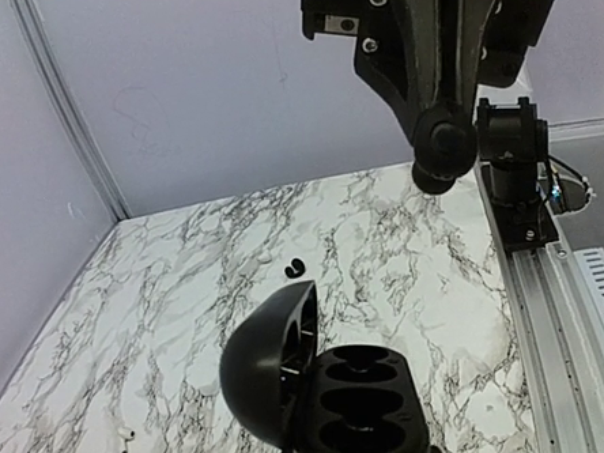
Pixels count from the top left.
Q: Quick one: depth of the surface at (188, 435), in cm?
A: 42.7 cm
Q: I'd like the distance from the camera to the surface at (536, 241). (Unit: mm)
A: 483 mm
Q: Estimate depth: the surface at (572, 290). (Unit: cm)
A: 41.6 cm
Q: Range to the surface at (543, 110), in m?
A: 0.686 m
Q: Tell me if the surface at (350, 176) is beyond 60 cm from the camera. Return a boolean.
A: true
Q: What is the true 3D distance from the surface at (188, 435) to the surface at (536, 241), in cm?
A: 44.0 cm
